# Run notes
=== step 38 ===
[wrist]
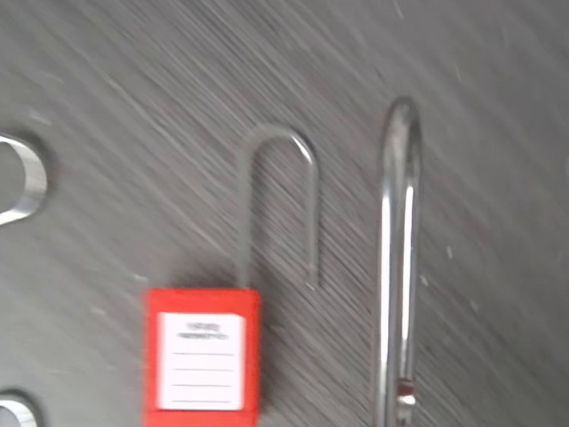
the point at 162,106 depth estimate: 20.9 cm
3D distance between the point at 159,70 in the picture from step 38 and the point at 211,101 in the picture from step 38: 2.3 cm
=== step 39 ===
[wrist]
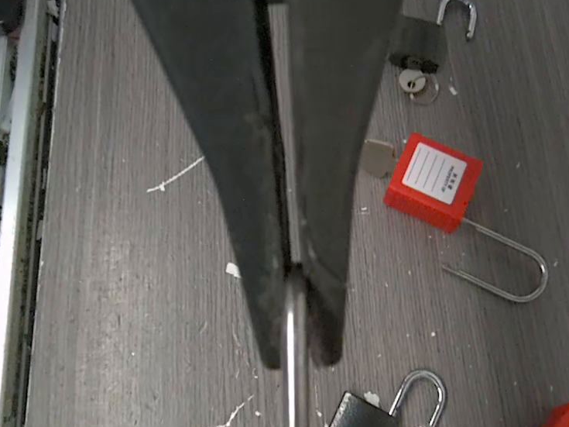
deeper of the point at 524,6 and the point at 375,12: The point at 524,6
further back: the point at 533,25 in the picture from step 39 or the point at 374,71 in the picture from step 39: The point at 533,25 in the picture from step 39
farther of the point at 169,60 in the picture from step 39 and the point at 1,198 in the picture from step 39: The point at 1,198 in the picture from step 39
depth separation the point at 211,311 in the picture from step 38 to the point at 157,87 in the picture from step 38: 3.4 cm
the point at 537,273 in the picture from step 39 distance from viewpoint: 29.8 cm
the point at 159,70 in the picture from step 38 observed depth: 21.1 cm
